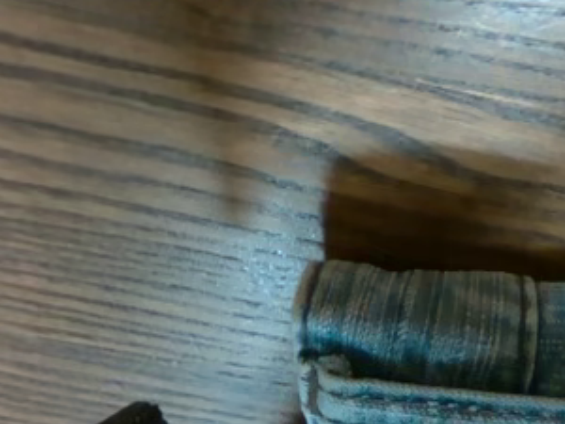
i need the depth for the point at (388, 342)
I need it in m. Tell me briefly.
The depth of the point at (388, 342) is 0.096 meters.
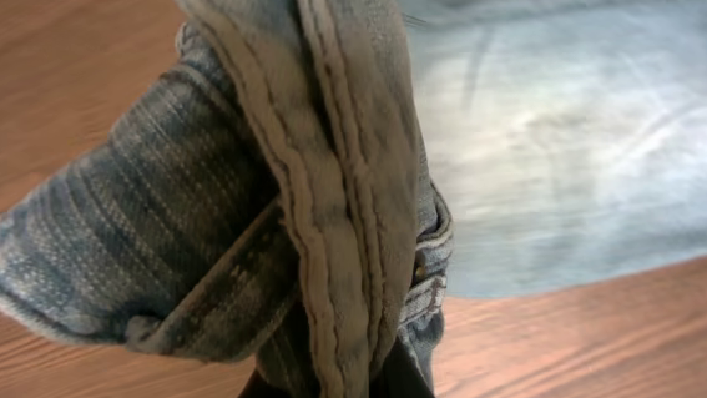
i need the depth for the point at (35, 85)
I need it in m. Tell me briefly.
The depth of the point at (35, 85) is 0.293 meters.
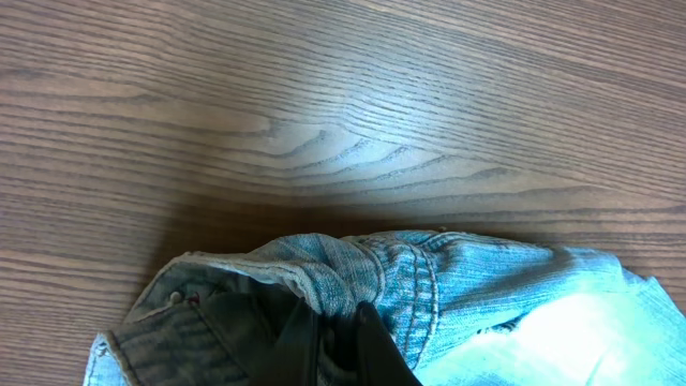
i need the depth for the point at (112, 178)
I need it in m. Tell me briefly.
The depth of the point at (112, 178) is 0.237 meters.
